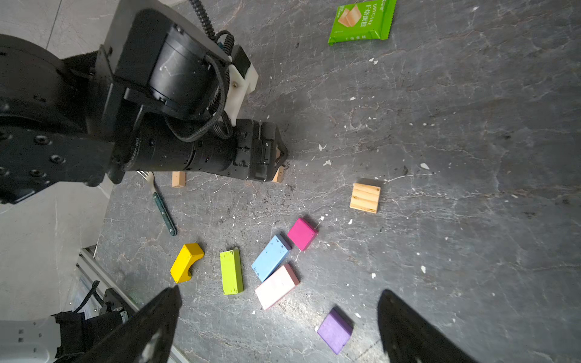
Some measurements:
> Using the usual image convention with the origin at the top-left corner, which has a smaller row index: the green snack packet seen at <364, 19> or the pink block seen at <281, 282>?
the green snack packet
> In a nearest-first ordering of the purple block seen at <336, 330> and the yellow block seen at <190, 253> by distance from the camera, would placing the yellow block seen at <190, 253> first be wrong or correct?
wrong
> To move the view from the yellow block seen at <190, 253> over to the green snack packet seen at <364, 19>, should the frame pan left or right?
right
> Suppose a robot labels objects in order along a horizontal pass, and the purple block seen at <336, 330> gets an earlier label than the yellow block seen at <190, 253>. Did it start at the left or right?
right
